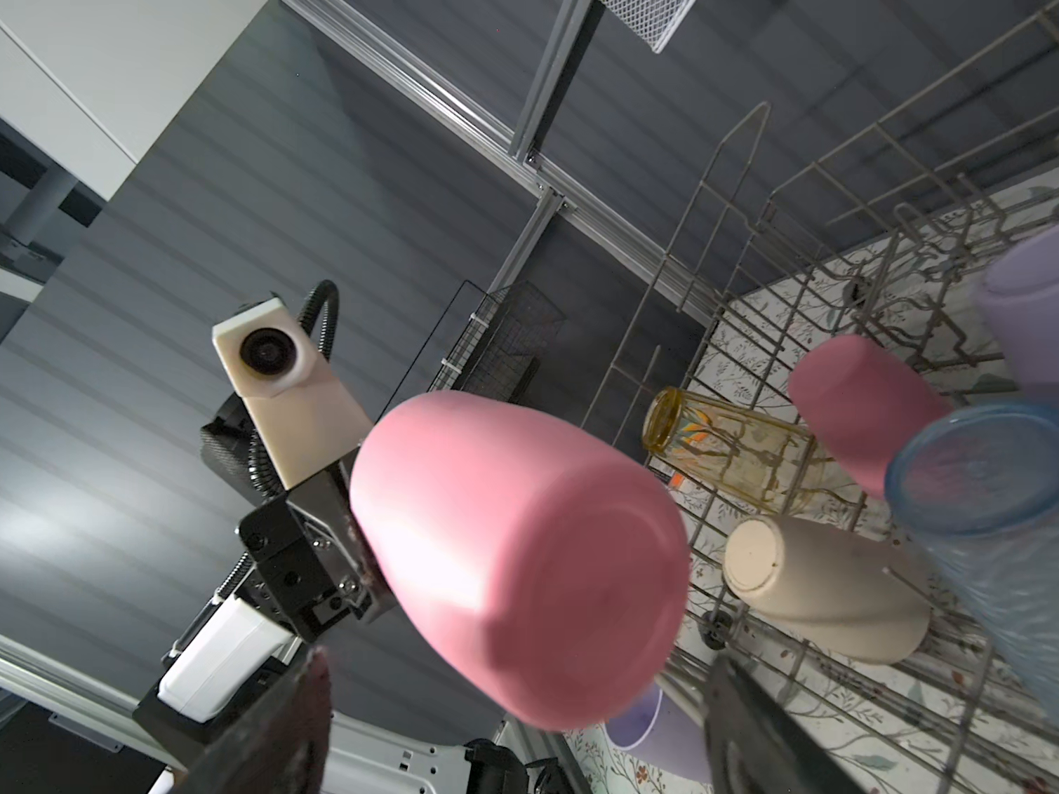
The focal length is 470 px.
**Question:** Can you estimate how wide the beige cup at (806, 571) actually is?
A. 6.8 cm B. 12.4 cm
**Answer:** A. 6.8 cm

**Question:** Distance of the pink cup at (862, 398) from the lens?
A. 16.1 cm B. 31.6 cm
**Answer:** B. 31.6 cm

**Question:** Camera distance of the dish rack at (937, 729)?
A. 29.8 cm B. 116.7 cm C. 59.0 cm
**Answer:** A. 29.8 cm

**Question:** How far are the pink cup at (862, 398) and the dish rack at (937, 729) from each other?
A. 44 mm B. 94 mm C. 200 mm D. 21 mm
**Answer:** C. 200 mm

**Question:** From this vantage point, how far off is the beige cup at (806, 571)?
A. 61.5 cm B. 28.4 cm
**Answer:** B. 28.4 cm

